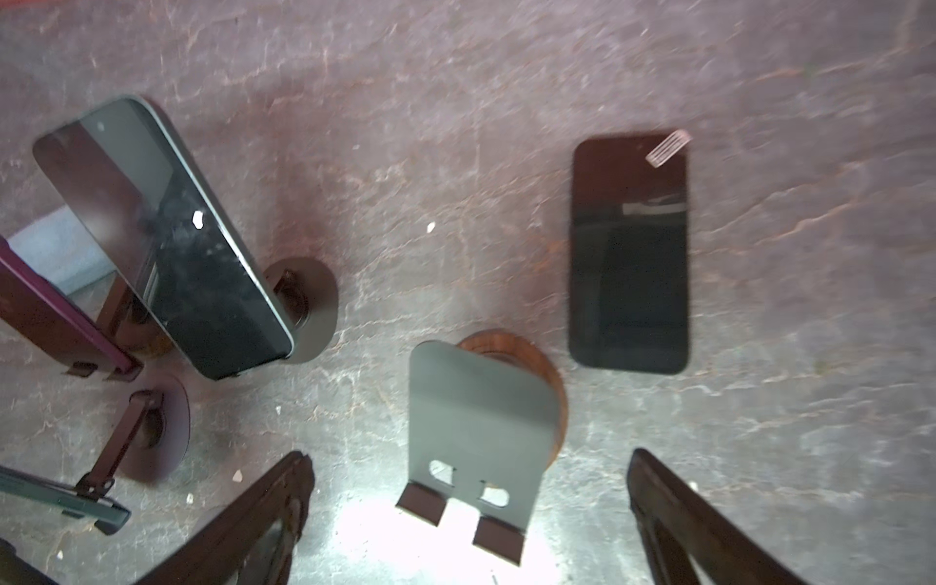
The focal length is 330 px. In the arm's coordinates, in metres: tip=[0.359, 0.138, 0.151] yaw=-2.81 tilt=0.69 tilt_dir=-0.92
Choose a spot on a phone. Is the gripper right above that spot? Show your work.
Phone: at (629, 275)
Going straight down, the gripper lands at: (488, 429)
Gap right in the picture ≈ 0.081 m
Gap up in the picture ≈ 0.077 m
Picture right, in the arm's axes = (cos(yaw), sin(yaw)) = (cos(-2.81), sin(-2.81)) = (-0.946, -0.326)
Picture up, in the arm's axes = (-sin(yaw), cos(yaw)) = (0.326, -0.946)
Move = gap right × picture right + gap up × picture up = 0.081 × (-0.946, -0.326) + 0.077 × (0.326, -0.946) = (-0.052, -0.099) m
Goal = tip + move = (0.359, 0.138) + (-0.052, -0.099) = (0.307, 0.039) m
Length of the move = √((-0.052)² + (-0.099)²) = 0.112 m
Lined up (within 0.02 m)? 0.112 ≥ 0.02, so no
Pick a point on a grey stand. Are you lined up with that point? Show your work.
Grey stand: at (485, 411)
Going straight down, the gripper lands at: (488, 429)
Gap right in the picture ≈ -0.001 m
Gap up in the picture ≈ 0.008 m
Picture right, in the arm's axes = (cos(yaw), sin(yaw)) = (cos(-2.81), sin(-2.81)) = (-0.946, -0.326)
Picture up, in the arm's axes = (-sin(yaw), cos(yaw)) = (0.326, -0.946)
Move = gap right × picture right + gap up × picture up = -0.001 × (-0.946, -0.326) + 0.008 × (0.326, -0.946) = (0.004, -0.007) m
Goal = tip + move = (0.359, 0.138) + (0.004, -0.007) = (0.363, 0.131) m
Length of the move = √(0.004² + (-0.007)²) = 0.008 m
Lined up (within 0.02 m)? 0.008 < 0.02, so yes
